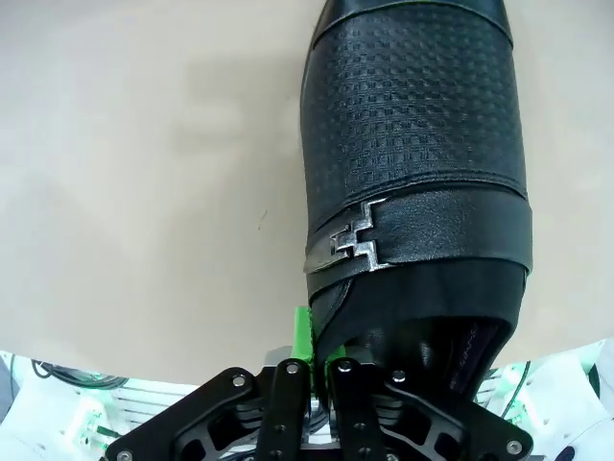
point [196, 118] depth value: 16.1 centimeters.
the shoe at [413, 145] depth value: 10.8 centimeters.
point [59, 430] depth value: 34.7 centimeters.
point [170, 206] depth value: 17.8 centimeters.
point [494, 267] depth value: 10.0 centimeters.
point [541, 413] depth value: 37.6 centimeters.
